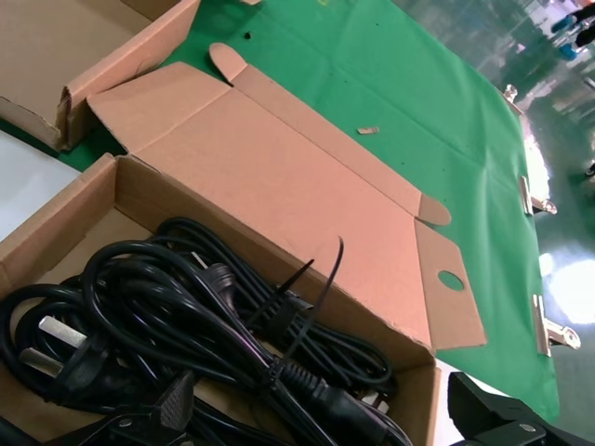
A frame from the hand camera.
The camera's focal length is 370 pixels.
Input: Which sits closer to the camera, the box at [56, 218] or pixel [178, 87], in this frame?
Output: The box at [56, 218]
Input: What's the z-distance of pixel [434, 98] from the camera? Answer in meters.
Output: 0.553 metres
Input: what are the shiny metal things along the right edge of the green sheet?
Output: metal clips
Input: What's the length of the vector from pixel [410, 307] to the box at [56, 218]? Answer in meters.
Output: 0.228 metres
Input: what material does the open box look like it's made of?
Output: brown cardboard
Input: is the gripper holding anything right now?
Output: nothing clearly in its grip
